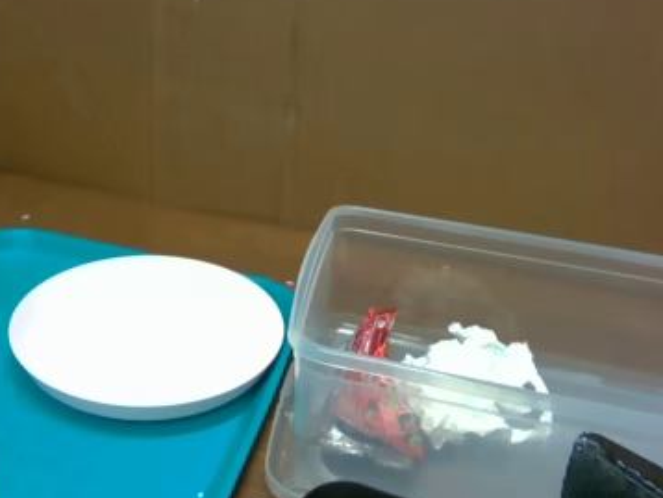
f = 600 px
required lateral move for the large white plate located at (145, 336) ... left
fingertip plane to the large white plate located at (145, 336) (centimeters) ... 29
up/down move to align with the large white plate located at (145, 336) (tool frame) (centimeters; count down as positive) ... 17
